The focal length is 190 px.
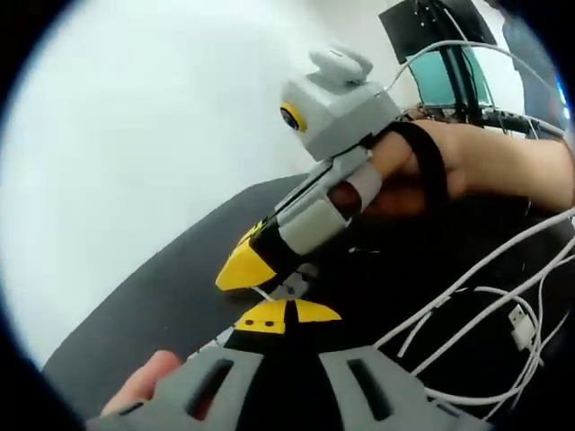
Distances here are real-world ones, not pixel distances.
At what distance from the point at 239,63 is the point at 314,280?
697mm

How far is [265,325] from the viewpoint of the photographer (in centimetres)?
7.5

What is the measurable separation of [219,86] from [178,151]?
0.814 feet

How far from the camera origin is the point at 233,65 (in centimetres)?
45.9

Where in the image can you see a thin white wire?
(262, 293)

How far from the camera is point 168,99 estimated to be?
311mm

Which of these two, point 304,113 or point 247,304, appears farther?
point 247,304

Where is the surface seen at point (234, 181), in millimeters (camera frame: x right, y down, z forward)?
(-154, -92, 486)

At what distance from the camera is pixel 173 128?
335mm

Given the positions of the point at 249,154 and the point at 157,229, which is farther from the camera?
the point at 249,154

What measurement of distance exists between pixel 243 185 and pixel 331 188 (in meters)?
0.443

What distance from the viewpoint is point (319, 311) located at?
8.7 cm

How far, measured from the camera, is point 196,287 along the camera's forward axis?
0.175 m

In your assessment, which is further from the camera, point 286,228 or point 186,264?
point 186,264

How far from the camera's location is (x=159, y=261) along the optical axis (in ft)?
0.871

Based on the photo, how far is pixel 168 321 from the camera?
13.3 centimetres

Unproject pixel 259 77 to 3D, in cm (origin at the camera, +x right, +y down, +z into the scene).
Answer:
(-12.4, -51.3, 56.1)

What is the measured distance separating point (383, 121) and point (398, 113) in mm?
20
